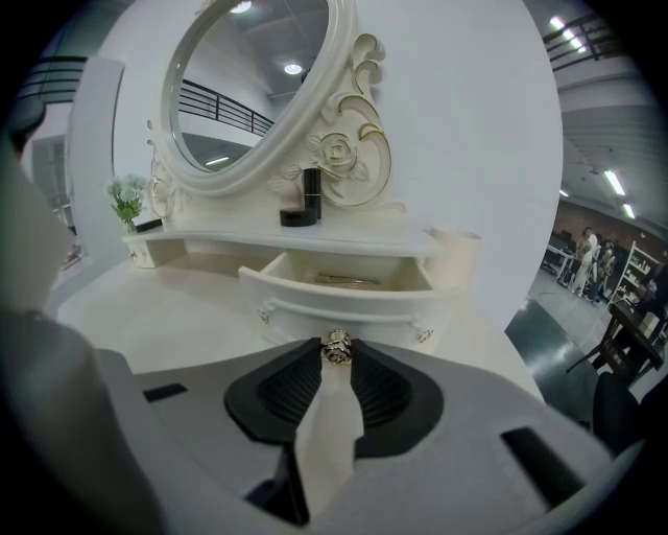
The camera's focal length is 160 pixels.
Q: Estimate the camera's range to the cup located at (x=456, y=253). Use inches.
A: 7
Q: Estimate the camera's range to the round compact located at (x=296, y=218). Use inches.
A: 7
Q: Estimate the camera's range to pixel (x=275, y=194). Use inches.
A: 10
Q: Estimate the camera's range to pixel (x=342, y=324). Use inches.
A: 4
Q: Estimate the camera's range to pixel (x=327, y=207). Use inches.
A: 10
